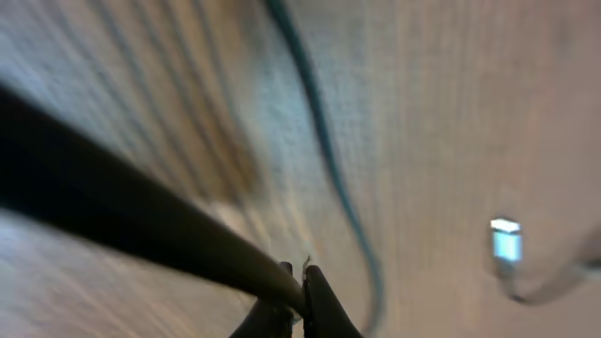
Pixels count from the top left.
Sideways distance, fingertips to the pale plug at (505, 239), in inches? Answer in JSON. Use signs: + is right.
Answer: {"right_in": 6.0}
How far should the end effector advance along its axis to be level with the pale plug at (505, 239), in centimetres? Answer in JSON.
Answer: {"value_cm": 11.0}
